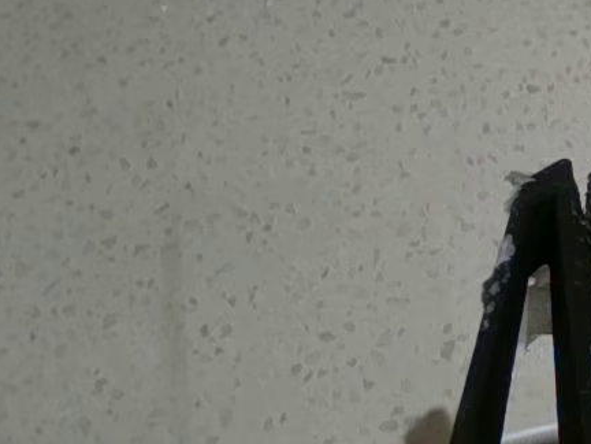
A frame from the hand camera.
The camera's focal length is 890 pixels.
range to point (309,387): 23 centimetres
range to point (355,103): 27 centimetres
range to point (360,162): 26 centimetres
range to point (426,188): 25 centimetres
range to point (48,163): 28 centimetres
range to point (231,398): 23 centimetres
range to point (160,226): 26 centimetres
Distance (point (231,398), point (48,163)): 10 centimetres
